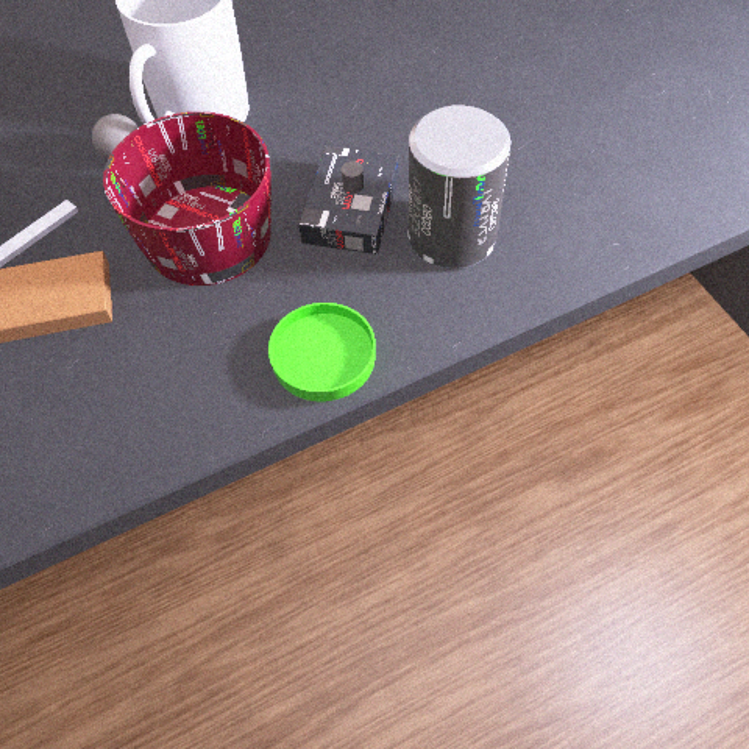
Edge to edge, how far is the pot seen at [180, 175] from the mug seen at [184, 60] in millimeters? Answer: 34
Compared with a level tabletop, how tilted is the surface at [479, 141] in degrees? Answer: 0
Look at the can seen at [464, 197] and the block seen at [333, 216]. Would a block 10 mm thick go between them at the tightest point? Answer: yes
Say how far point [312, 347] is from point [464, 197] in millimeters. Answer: 160
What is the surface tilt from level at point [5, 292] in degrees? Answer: 0
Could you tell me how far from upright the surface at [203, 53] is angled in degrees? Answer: 1
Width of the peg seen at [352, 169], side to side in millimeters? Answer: 18
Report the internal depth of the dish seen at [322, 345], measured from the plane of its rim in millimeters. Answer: 12
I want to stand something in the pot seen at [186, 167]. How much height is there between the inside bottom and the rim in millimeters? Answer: 72
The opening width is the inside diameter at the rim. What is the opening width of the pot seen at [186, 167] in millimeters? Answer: 121
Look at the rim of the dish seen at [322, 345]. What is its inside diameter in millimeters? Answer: 77
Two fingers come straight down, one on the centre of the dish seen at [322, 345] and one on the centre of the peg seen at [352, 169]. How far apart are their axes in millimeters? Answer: 157
